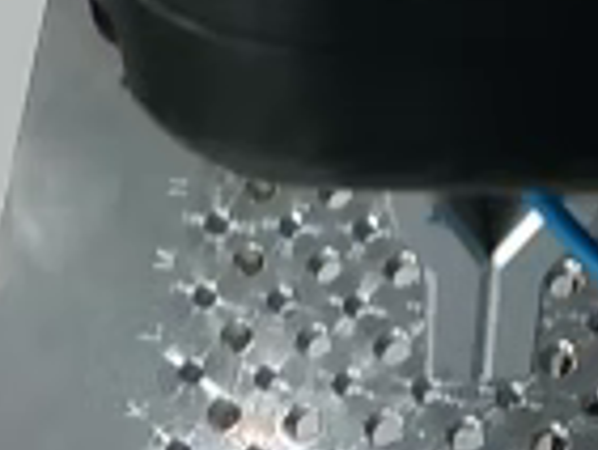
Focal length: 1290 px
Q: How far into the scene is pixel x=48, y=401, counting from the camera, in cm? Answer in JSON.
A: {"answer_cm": 33.7}
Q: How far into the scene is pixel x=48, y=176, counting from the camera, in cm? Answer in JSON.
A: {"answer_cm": 36.0}
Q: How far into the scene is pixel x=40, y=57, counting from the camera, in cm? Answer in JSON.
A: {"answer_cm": 37.5}
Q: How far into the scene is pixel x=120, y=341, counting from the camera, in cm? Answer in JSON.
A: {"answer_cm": 33.7}
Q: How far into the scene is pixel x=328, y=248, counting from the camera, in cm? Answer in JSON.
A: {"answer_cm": 33.1}
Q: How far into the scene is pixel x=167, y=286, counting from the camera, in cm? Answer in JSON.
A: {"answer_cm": 33.9}
